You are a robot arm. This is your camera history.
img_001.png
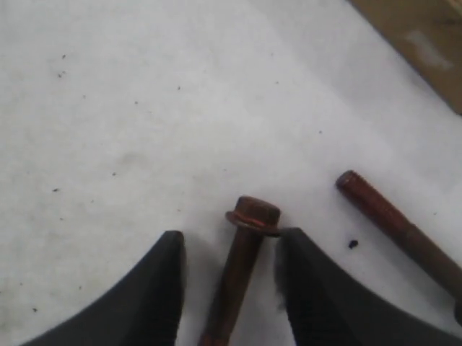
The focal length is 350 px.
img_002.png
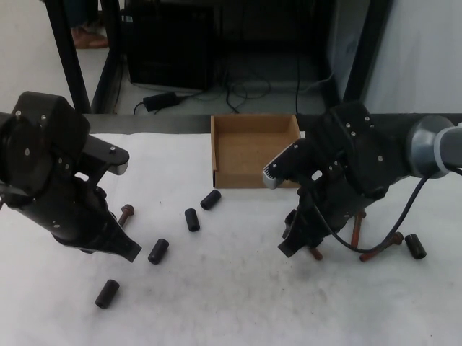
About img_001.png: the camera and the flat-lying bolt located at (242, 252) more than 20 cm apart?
no
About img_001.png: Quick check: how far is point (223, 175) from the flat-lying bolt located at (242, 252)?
about 2.9 cm
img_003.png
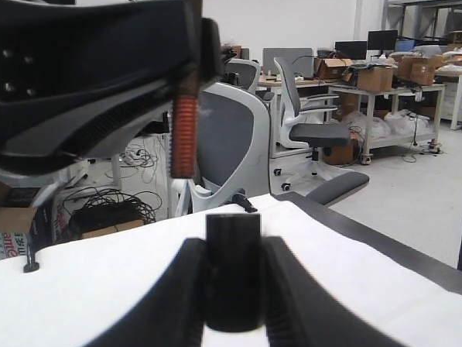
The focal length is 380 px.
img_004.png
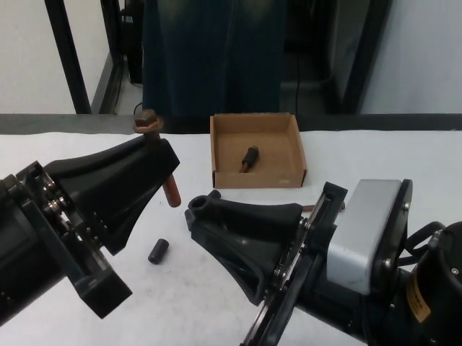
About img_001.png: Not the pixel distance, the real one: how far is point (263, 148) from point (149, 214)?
about 5.0 cm
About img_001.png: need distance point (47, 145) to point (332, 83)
about 11.1 cm
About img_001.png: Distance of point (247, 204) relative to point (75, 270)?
about 6.7 cm
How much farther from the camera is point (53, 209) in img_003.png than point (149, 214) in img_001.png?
172.3 cm
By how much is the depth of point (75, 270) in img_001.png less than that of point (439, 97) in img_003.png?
350.1 cm
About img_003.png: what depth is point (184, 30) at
about 11.5 cm
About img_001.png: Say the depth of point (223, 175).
about 13.5 cm
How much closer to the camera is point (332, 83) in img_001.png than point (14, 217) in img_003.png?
159.1 cm
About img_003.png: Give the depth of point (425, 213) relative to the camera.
about 242.7 cm
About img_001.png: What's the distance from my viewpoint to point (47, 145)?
about 13.1 cm
